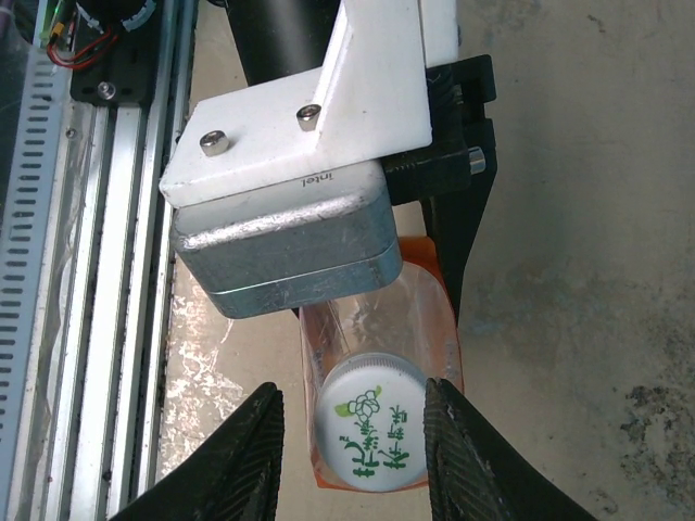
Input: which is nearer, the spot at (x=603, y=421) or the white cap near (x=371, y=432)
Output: white cap near (x=371, y=432)
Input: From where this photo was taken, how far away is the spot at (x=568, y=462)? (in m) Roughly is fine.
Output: 0.33
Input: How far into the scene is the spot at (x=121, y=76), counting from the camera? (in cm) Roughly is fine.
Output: 37
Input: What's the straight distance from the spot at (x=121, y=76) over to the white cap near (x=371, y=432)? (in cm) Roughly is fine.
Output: 40
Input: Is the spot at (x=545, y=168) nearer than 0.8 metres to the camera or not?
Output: Yep
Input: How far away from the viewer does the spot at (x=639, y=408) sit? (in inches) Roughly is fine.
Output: 13
